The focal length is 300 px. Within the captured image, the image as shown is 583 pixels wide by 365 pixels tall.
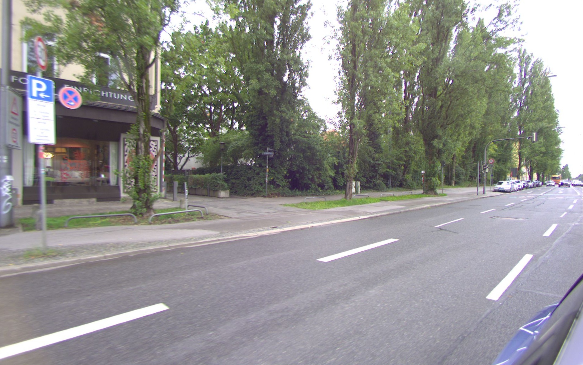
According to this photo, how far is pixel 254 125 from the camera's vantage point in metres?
22.5

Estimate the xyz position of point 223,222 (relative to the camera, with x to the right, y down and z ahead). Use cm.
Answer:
(-217, 139, 1016)

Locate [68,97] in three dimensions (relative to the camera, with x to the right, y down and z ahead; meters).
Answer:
(-4.50, -1.62, 6.20)

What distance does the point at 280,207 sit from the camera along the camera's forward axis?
1516cm

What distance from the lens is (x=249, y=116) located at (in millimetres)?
23064

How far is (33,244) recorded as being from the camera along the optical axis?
6.60m

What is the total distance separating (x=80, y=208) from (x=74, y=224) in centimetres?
429

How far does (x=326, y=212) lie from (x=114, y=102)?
11260 mm

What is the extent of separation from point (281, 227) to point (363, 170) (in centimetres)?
2143

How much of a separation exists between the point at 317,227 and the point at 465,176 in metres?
48.6

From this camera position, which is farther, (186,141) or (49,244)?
(186,141)

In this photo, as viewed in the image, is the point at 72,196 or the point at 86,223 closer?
the point at 86,223

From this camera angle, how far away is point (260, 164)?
2244 centimetres

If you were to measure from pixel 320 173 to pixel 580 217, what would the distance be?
16.3 m

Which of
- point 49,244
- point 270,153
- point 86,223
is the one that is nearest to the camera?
point 49,244

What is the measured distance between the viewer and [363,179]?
2953 centimetres

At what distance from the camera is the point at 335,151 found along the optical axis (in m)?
29.9

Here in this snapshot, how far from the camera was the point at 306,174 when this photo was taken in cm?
2433

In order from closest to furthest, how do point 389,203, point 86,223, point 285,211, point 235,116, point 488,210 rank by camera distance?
point 86,223 → point 285,211 → point 488,210 → point 389,203 → point 235,116

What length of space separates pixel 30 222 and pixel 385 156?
32133mm

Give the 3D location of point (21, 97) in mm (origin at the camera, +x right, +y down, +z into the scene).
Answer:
(-10770, -3171, 12198)

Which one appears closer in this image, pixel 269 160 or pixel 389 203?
pixel 389 203

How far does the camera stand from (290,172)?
26713 mm
